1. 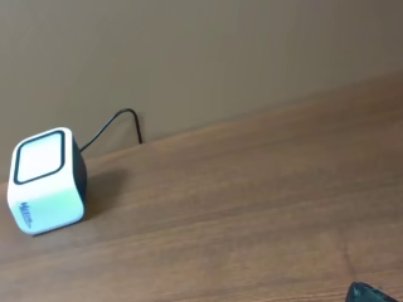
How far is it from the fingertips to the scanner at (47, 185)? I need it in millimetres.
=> 413 millimetres
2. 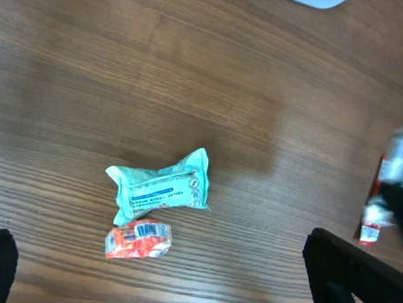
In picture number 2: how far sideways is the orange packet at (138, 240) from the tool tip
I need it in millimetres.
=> Left by 27 millimetres
